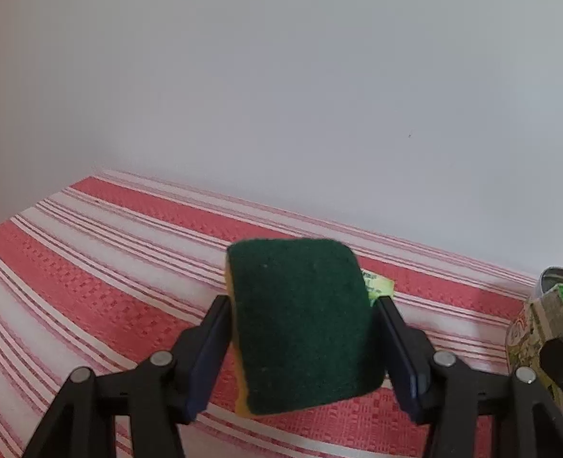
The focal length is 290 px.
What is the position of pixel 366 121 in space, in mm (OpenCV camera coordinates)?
(104, -132, 334)

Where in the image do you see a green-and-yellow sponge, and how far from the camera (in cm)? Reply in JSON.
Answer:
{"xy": [303, 322], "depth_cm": 9.3}

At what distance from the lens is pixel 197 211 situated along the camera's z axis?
358 millimetres

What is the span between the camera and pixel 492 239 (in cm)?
35.8

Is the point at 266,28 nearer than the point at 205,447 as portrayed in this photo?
No

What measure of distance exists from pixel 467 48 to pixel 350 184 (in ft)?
0.79

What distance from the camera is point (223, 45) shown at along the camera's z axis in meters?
0.33

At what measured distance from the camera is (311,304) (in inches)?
3.78

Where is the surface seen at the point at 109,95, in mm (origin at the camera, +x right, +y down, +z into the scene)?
(-297, -219, 398)

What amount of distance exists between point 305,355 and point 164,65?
0.43m

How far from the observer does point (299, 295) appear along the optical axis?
97 millimetres

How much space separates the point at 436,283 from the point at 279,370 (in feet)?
0.88

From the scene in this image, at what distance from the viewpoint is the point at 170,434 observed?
0.05 metres

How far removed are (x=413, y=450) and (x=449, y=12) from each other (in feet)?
1.40

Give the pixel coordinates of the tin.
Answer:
(554, 278)

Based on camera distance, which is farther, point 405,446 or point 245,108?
point 245,108

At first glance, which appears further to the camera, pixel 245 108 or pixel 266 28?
pixel 245 108

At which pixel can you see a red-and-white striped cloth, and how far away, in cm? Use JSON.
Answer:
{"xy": [72, 273], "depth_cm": 21.9}

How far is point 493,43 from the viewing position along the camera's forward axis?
0.24m

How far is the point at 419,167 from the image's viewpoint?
343 millimetres
